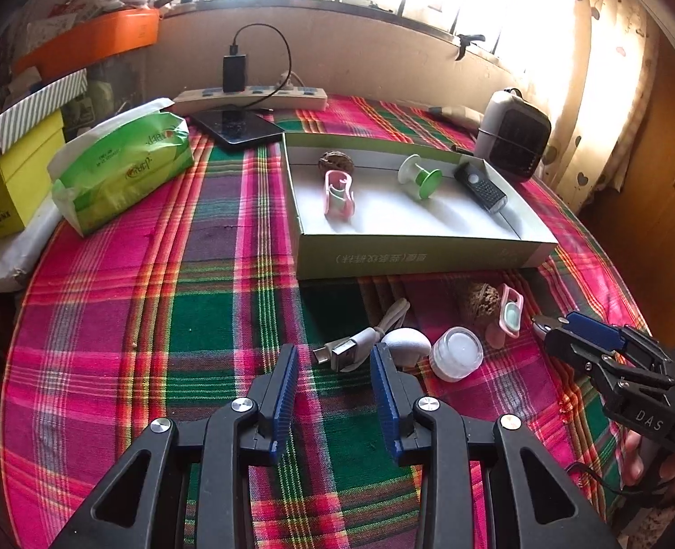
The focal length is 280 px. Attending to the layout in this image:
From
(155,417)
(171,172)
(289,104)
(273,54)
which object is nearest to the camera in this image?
(155,417)

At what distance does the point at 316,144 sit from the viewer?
0.240 meters

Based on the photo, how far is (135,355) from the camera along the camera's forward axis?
11.5cm

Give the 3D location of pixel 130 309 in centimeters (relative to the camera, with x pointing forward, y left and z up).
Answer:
(13.0, 12.3, -2.0)

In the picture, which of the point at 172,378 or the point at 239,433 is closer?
the point at 239,433

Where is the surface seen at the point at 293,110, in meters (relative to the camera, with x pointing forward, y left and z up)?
(0.374, 0.067, 0.256)

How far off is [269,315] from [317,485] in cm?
9.2

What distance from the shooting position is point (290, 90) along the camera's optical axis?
38.2cm

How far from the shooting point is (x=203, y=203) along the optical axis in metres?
0.200

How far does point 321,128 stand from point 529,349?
0.343m

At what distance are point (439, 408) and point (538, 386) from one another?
132 millimetres

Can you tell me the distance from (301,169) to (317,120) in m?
0.157

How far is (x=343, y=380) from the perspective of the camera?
0.132 meters

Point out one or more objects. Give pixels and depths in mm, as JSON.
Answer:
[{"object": "green box", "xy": [423, 257], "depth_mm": 171}]

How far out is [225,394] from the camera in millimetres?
115

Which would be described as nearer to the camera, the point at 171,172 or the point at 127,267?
the point at 127,267

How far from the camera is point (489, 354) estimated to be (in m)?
0.154

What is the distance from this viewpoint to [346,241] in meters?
0.146
